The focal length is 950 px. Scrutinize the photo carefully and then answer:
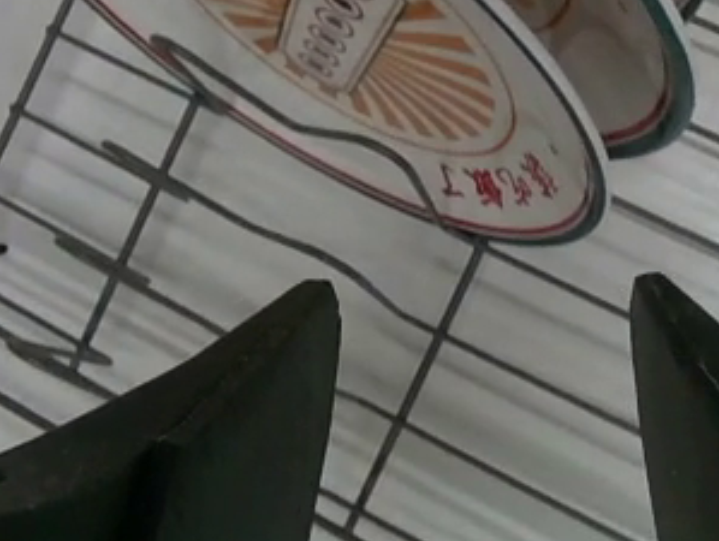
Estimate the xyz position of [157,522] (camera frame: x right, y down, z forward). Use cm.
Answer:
(-1.5, 1.9, 8.0)

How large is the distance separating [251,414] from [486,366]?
0.220 meters

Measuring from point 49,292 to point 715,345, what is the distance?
0.304 metres

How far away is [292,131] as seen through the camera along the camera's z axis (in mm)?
332

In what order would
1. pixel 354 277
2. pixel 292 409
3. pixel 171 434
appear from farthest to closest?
pixel 354 277 > pixel 292 409 > pixel 171 434

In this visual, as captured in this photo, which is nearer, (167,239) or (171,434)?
(171,434)

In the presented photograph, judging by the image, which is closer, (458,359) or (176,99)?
(458,359)

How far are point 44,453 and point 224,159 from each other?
0.263 meters

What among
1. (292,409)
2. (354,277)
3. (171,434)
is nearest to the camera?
(171,434)

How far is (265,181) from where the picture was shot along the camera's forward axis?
34.1 centimetres

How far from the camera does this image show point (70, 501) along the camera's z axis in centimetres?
7.1

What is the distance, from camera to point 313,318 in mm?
132

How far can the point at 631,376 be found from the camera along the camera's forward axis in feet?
0.988

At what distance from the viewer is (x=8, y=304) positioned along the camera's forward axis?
371 millimetres

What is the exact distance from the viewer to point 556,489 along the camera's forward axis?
1.016ft

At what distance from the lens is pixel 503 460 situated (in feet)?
1.034

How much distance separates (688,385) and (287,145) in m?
0.245

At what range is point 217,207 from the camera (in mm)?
345

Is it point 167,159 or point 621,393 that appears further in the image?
point 167,159

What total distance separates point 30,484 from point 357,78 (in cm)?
19.1

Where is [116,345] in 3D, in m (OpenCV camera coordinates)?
(-0.085, 0.026, 0.361)

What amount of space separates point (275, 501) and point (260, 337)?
0.019m

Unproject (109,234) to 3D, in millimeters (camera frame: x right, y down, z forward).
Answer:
(-88, -14, 361)
